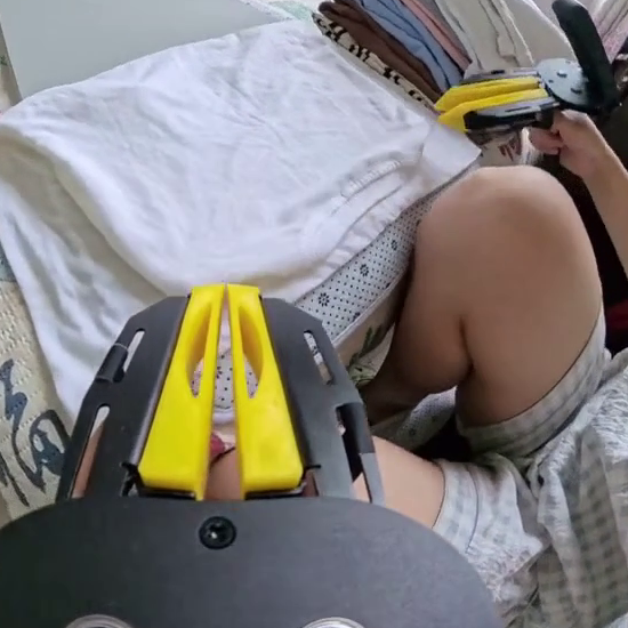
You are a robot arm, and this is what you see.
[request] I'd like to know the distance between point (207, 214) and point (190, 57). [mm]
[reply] 300
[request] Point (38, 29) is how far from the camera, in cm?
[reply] 29.9
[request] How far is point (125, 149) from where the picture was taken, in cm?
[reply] 25.9
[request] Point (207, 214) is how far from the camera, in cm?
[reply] 26.1
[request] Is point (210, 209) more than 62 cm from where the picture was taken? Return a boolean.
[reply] false
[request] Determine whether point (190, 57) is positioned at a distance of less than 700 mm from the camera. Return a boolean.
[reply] true
